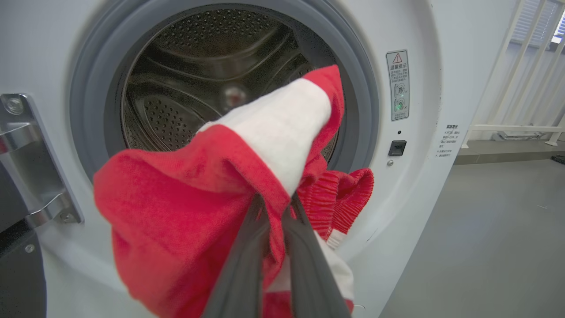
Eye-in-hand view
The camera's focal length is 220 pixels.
which is nearer, point [286, 43] or point [100, 123]
point [100, 123]
If I'm looking through this camera, how far away is point [498, 165] in cm? A rough figure will do.
~117 cm
Distance from point [100, 123] to point [498, 165] in cm? A rough figure will do.
~171 cm
Not the pixel distance, the real one: how far is point [94, 153] from point [286, 43] in cm? A rough figure will do.
~39 cm
What's the z-distance of point [392, 155] from the camera in cm? A rough figure will do.
~28 cm
Depth-wise, which is further back, point [94, 153] or point [388, 220]?
point [388, 220]
How far into the scene is point [407, 200], counting from the camera in cm? A rough figure will do.
~30 cm
How far is point [388, 220] located from point [392, 155] in cm? A rough figure will do.
~10 cm
